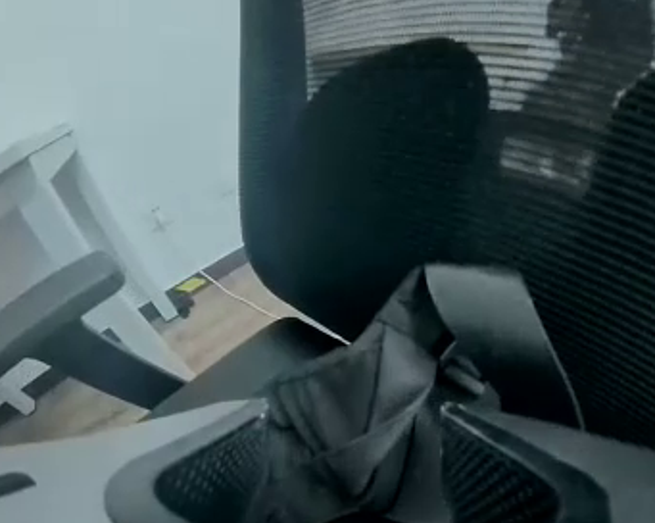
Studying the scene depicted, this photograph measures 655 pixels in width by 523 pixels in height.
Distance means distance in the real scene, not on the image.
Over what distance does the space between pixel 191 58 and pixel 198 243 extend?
0.611 meters

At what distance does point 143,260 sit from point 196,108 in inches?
20.90

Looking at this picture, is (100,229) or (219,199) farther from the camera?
(219,199)

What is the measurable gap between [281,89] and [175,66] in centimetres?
79.5

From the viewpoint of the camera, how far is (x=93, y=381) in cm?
25.1

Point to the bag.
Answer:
(385,358)

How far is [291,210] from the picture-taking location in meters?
0.237

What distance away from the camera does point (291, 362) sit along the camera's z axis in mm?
316

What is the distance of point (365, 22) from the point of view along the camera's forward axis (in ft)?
0.476

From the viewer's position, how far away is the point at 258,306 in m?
1.000

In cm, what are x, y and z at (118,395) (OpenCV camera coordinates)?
(-24.1, 15.0, 27.6)

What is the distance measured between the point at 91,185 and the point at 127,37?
1.409ft

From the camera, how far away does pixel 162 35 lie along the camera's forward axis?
647 mm

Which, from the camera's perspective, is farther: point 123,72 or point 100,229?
point 100,229

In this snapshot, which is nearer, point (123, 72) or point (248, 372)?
point (248, 372)

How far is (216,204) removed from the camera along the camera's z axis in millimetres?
993

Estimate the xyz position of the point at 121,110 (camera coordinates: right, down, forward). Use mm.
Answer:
(-590, -428, 684)

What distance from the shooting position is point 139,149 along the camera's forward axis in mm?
762
